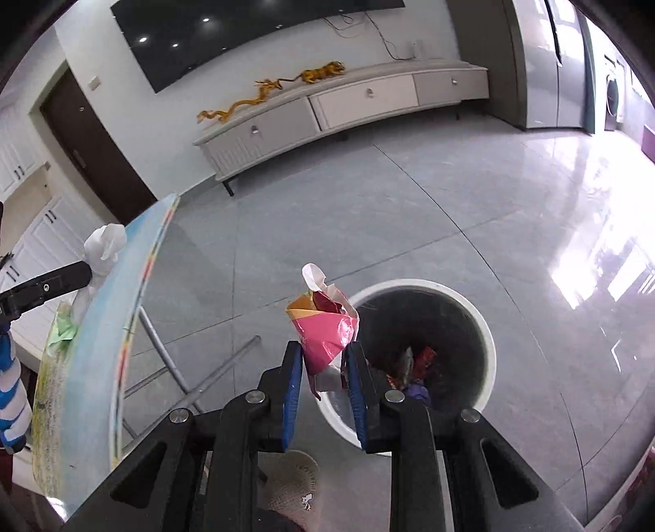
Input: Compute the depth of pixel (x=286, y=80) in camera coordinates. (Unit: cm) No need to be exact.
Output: I'd say 105cm.
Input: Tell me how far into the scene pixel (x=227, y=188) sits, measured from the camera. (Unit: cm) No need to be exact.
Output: About 132cm from the camera.
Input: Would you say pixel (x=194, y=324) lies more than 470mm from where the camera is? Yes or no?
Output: yes
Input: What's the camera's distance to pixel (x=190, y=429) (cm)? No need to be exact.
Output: Pixel (x=190, y=429) sits about 6cm away.
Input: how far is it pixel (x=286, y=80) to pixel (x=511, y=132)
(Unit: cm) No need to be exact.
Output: roughly 136cm
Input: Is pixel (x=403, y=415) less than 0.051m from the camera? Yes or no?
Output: no
